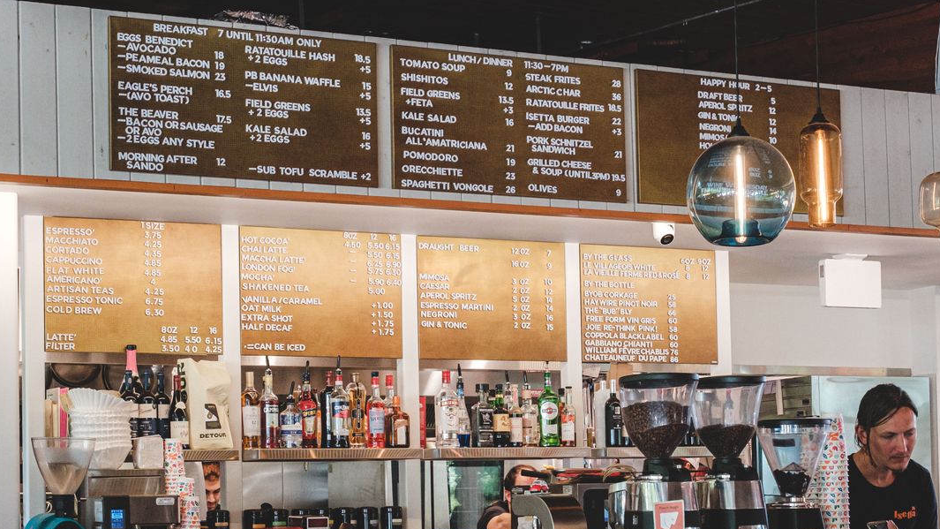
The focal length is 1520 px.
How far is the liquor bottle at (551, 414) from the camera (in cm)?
639.8
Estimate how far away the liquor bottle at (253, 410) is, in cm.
587.5
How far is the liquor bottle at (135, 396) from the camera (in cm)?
553.5
